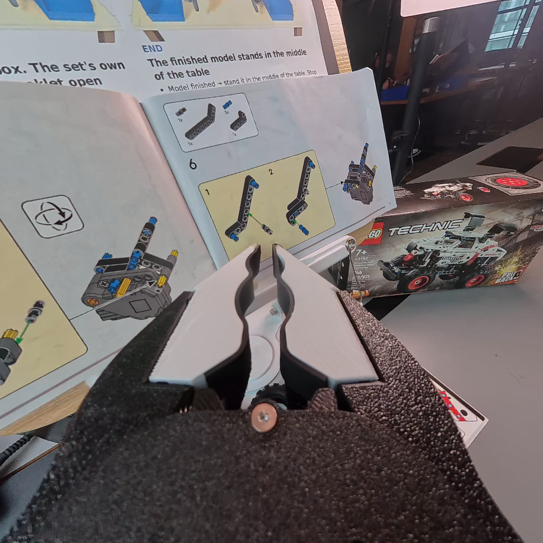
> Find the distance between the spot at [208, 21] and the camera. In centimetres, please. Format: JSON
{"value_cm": 14.4}
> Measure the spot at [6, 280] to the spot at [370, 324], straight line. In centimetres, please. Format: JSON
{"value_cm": 15.2}
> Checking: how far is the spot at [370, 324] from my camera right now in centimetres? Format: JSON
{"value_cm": 8.1}
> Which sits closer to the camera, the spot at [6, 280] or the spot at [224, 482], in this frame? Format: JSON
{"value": "spot at [224, 482]"}
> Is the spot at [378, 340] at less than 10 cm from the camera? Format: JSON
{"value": true}
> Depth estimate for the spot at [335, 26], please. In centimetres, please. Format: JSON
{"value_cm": 19.1}
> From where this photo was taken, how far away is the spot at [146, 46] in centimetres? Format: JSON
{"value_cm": 12.9}
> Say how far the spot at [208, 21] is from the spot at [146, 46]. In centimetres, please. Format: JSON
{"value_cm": 4.6}
